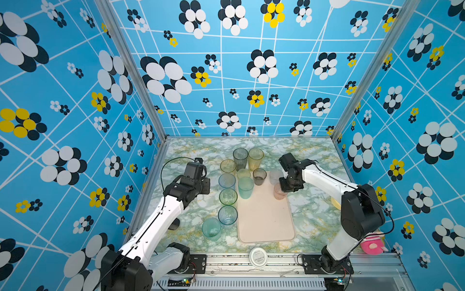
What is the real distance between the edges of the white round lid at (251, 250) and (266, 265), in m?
0.073
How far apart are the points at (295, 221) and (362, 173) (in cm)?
50.1
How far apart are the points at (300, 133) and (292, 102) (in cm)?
27.2
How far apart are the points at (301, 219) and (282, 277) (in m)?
0.267
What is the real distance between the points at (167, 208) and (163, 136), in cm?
84.8
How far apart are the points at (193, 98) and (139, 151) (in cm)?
42.7
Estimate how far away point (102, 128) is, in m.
0.722
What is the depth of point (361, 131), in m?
1.001
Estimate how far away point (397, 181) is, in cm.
78.4
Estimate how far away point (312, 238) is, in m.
0.822
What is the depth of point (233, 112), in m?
1.126
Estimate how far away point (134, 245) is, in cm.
42.0
